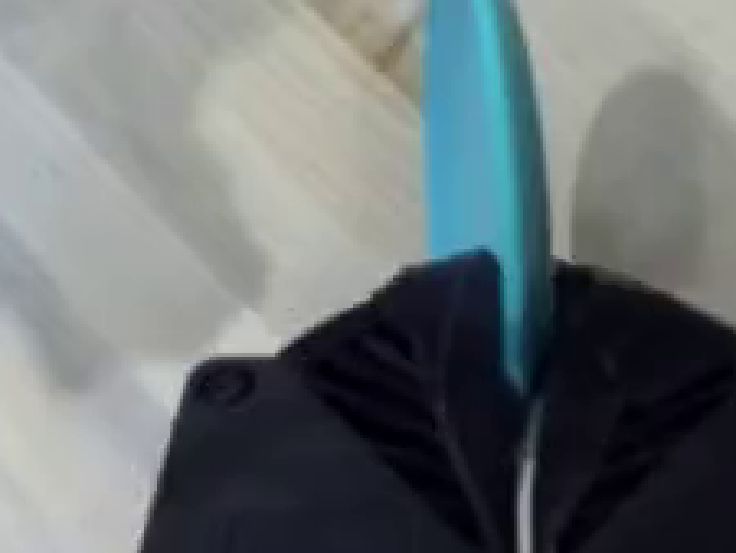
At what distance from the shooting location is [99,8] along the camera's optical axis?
1.479 ft

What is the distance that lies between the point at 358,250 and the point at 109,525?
0.134 m

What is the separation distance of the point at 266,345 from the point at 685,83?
0.550ft

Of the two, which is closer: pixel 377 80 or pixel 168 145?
pixel 377 80

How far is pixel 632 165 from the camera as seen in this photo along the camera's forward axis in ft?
1.230

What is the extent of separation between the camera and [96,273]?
448 millimetres

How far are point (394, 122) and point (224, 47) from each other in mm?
71

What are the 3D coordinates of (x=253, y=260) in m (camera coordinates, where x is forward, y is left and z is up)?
(0.425, 0.039, 0.006)

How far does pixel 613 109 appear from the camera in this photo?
0.377 meters

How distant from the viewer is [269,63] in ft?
1.391

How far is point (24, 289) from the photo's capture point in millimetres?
459

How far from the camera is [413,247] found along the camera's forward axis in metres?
0.402

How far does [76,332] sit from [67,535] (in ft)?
0.236

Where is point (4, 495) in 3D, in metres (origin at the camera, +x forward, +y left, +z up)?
(0.459, 0.130, -0.079)

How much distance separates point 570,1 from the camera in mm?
383
